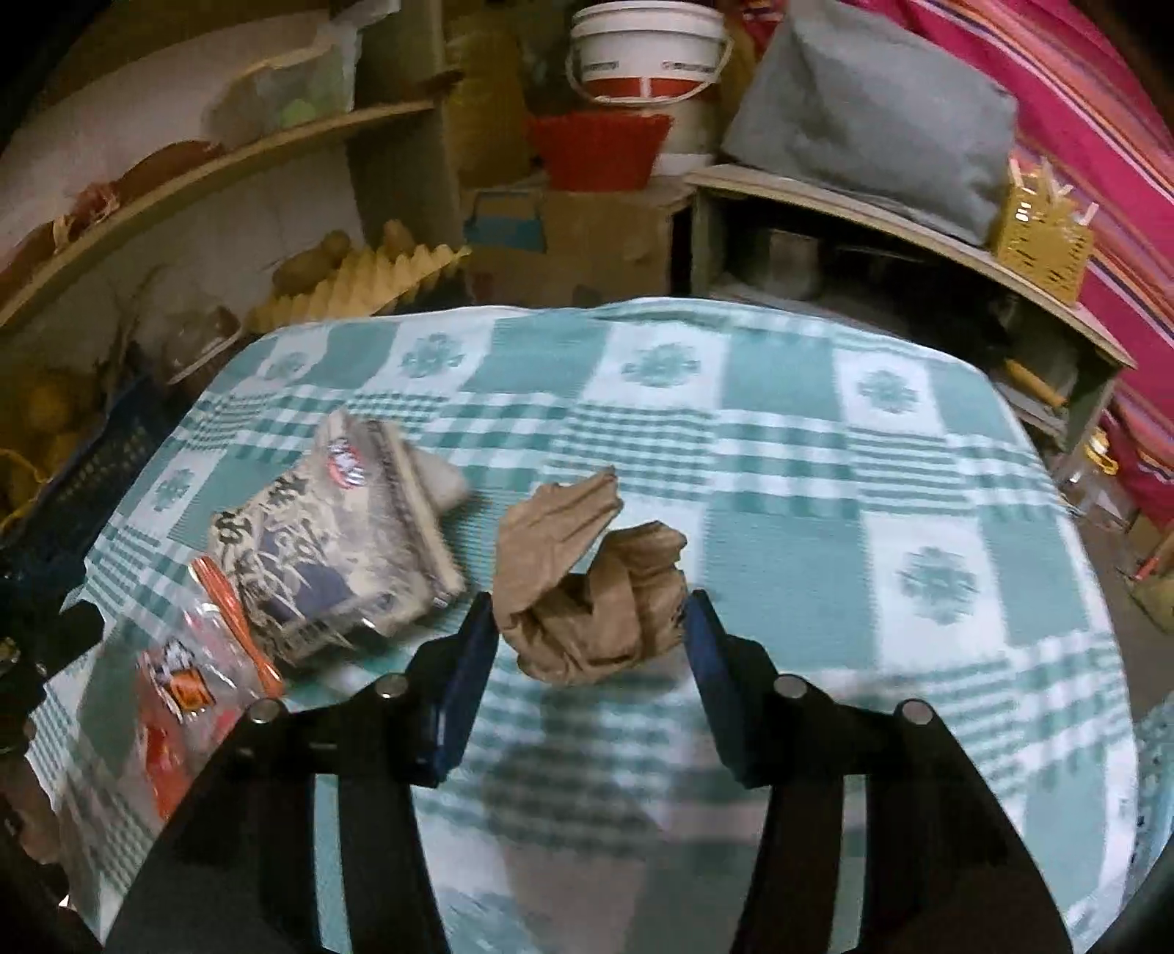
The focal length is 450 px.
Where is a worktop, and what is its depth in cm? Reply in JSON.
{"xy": [845, 455], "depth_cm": 21.8}
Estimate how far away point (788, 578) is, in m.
0.17
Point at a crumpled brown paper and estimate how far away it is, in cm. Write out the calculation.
Position in the image: (593, 586)
Edges: (568, 485), (612, 674)
Apparent size = √((612 - 568)² + (674 - 485)²) = 194 px
Physical size ≈ 4.8 cm
Depth = focal length × physical size / apparent size = 450 × 4.8 / 194 = 11.1 cm
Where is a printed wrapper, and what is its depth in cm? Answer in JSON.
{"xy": [331, 558], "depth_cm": 15.5}
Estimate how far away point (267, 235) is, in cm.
52.9
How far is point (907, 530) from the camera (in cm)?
18.1
